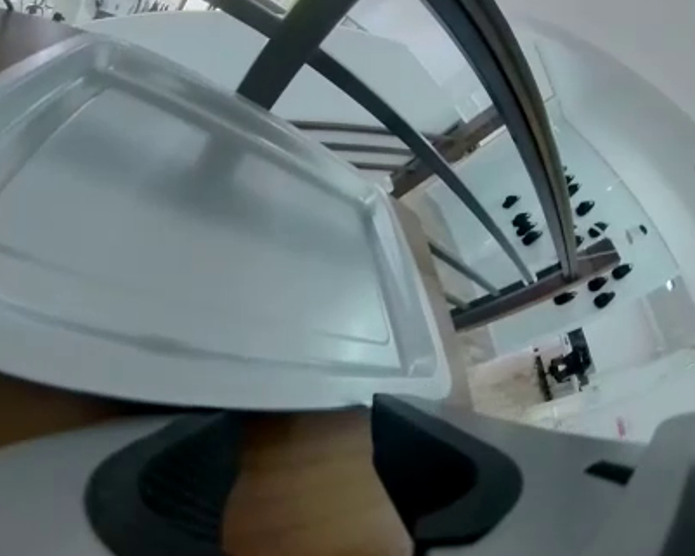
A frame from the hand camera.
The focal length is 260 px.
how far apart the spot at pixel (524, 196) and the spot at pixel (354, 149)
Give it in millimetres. about 2584 mm
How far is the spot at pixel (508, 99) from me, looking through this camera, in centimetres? about 35.3 cm
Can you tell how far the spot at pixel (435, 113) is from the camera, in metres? about 1.894 m
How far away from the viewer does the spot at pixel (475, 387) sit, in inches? about 83.7 in
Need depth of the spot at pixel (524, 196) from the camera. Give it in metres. about 3.170 m
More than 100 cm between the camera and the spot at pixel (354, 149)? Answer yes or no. yes
